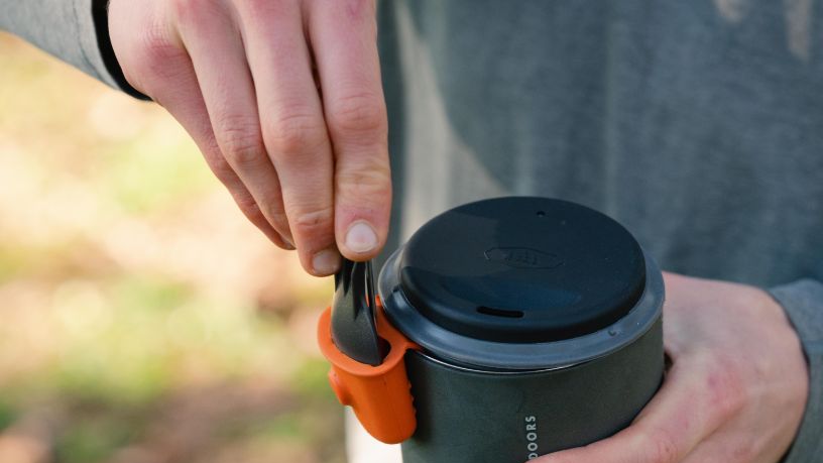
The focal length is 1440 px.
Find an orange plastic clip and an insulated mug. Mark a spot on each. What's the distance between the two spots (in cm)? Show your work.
Orange plastic clip: pixel (374, 382), depth ≈ 54.4 cm
Insulated mug: pixel (496, 355), depth ≈ 53.1 cm
Difference across the image ≈ 4.8 cm
Depth difference = 54.4 - 53.1 = 1.3 cm
Straight-line distance = √(difference across the image² + depth difference²) = √(4.8² + 1.3²) = 5.0 cm
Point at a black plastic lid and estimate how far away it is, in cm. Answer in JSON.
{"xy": [521, 269], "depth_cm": 55.4}
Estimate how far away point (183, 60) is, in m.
0.557
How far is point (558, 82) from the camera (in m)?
0.739
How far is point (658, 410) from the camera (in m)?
0.574
